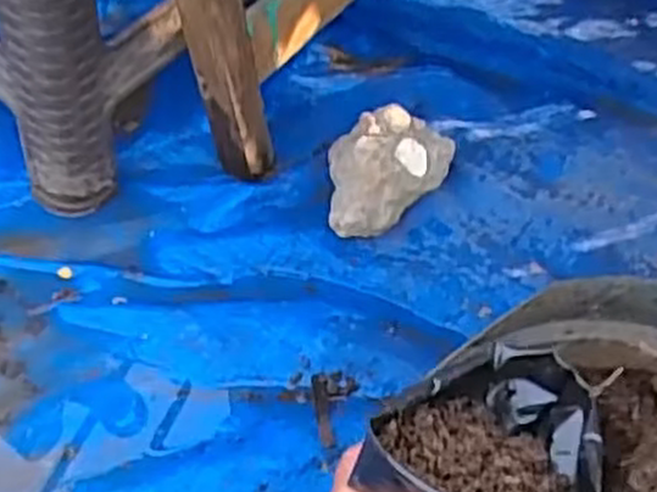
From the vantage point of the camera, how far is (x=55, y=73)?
74.8 centimetres

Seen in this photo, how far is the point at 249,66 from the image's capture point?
0.795 metres

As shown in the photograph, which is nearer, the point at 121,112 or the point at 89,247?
the point at 89,247

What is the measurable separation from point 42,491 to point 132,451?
0.075m

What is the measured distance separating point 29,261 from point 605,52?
632mm

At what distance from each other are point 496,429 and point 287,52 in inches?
20.46

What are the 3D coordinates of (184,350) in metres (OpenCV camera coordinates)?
(-0.124, 0.090, 0.779)

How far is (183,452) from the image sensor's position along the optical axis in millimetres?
724

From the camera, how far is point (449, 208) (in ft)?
2.842

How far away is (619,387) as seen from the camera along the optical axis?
1.896 feet

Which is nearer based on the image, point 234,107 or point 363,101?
point 234,107

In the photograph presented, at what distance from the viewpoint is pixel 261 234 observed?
84.6 cm

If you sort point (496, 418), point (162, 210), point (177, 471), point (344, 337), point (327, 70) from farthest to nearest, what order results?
point (327, 70), point (162, 210), point (344, 337), point (177, 471), point (496, 418)

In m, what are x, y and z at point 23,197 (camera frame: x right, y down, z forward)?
(-0.296, -0.047, 0.882)

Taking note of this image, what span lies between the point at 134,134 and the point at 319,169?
0.208 m

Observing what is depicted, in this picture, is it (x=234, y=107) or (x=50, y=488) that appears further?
(x=234, y=107)

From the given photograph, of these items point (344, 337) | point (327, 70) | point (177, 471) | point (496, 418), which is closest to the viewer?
point (496, 418)

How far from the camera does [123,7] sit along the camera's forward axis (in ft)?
3.427

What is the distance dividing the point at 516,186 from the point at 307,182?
20.6 cm

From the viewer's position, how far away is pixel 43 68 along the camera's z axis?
74.2 centimetres

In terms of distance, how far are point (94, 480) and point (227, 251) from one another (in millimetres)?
238

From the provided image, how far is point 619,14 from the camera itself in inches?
41.32

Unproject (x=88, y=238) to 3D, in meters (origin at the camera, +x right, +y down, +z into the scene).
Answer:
(-0.230, -0.008, 0.866)
